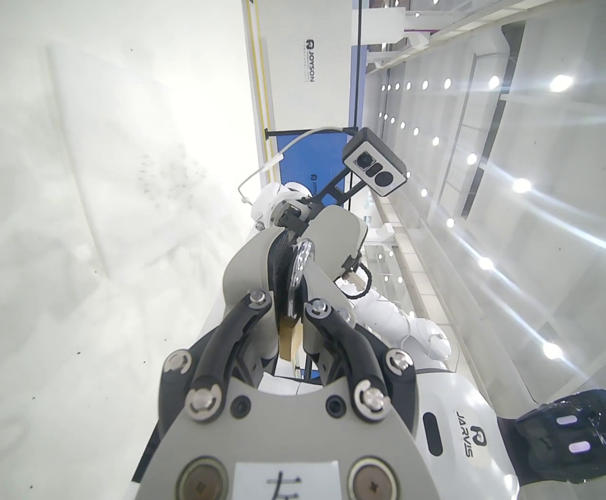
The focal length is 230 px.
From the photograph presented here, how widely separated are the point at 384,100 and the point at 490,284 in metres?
6.991

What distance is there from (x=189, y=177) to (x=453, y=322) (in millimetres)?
8315

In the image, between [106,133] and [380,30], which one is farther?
[380,30]

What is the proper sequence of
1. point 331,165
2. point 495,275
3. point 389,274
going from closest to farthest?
point 331,165, point 495,275, point 389,274

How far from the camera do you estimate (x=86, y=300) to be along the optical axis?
194mm

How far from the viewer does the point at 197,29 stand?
1.048 ft

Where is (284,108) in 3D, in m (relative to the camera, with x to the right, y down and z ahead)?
(-0.131, -1.760, 2.765)

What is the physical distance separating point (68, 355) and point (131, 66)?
28.3 centimetres

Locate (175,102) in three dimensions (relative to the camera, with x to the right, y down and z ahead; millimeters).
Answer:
(-159, -196, 291)

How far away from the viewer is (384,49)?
7.317 meters

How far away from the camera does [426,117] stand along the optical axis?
6992 mm

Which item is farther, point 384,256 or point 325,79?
point 384,256

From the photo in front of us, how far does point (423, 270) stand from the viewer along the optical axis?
753.2 cm

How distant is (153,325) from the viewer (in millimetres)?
283

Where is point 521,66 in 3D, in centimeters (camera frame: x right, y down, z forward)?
(475.2, -386.1, 414.5)

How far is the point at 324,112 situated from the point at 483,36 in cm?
586.9

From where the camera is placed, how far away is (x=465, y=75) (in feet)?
18.020

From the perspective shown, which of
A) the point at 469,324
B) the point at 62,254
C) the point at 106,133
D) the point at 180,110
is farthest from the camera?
the point at 469,324

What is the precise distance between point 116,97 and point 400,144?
9.511 metres

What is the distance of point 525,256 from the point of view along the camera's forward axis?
14.808ft

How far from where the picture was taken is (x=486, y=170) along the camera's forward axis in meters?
5.376

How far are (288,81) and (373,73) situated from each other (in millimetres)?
7173

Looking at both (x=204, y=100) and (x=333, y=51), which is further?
(x=333, y=51)
